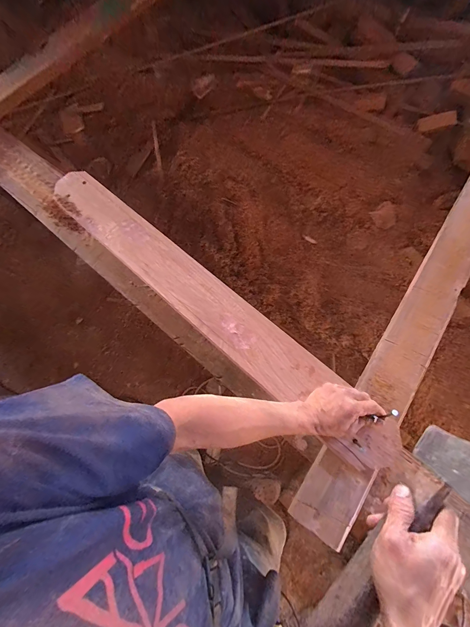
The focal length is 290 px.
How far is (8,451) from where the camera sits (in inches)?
7.75

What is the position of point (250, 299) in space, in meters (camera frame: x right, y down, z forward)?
(0.052, -0.047, 1.015)

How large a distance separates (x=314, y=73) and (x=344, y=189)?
19.09 inches

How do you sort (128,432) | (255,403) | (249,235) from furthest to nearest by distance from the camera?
(249,235)
(255,403)
(128,432)

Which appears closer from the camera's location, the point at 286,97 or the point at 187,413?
the point at 187,413

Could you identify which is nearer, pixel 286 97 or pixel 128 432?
pixel 128 432

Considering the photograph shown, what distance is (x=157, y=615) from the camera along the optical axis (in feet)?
0.855

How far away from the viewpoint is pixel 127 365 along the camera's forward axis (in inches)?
55.59

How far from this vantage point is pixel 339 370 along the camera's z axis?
3.439ft

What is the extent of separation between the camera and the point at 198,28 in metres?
1.327

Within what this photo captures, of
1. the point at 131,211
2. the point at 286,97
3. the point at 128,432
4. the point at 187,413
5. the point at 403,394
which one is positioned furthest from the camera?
the point at 286,97

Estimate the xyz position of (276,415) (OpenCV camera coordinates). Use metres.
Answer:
(0.062, 0.153, 0.441)

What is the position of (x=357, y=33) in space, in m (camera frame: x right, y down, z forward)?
(0.439, -1.005, 1.055)

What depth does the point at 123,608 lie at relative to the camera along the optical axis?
0.229 metres

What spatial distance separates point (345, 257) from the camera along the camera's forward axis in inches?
40.66

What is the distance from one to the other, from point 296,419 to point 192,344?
0.949 feet

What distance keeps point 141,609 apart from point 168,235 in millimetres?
1032

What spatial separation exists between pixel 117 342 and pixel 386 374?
4.033ft

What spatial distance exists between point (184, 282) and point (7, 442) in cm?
45.5

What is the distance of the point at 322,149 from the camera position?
3.482 ft

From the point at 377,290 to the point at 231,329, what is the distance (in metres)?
0.658

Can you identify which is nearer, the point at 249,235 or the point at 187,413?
the point at 187,413

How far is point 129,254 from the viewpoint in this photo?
653 mm
